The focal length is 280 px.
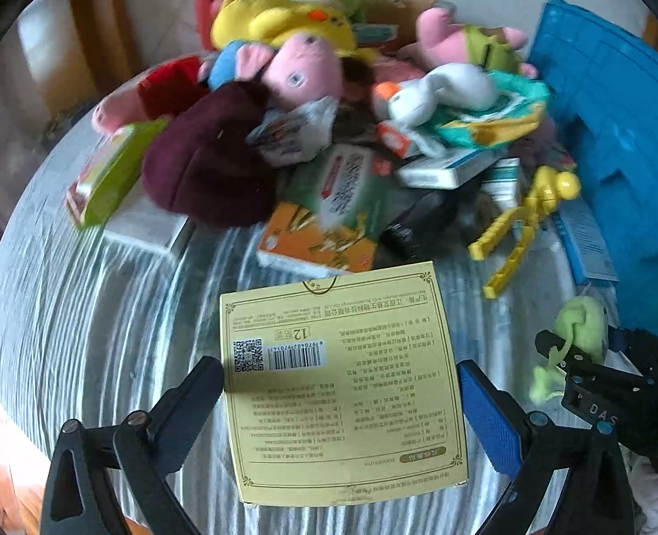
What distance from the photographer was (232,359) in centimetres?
10.7

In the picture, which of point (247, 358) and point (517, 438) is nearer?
point (517, 438)

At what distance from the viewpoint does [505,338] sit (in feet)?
0.624

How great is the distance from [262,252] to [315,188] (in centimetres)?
7.4

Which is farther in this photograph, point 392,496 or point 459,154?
point 459,154

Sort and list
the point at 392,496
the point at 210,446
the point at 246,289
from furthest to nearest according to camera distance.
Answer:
the point at 246,289
the point at 210,446
the point at 392,496

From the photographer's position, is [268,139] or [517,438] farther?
[268,139]

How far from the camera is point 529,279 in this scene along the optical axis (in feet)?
0.714

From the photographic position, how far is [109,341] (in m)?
0.173

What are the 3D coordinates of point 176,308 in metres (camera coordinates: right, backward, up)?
(-0.120, -0.191, -0.031)

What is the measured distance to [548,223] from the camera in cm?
23.0

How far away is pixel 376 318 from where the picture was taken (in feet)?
0.350

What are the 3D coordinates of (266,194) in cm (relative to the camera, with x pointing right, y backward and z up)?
(-5.1, -21.7, 6.0)

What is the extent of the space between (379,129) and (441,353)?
23.3 centimetres

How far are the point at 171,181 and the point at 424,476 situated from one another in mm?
234

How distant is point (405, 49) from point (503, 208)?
403 millimetres

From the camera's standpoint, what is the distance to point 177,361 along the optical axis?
17.2cm

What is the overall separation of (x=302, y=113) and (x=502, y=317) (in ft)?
0.864

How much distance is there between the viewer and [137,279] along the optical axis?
0.660 feet

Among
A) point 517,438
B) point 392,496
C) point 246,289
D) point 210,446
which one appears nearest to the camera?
point 517,438

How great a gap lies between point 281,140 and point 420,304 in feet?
0.710

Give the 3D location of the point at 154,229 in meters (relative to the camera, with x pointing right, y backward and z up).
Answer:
(-0.158, -0.213, 0.036)

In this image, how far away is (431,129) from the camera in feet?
0.778
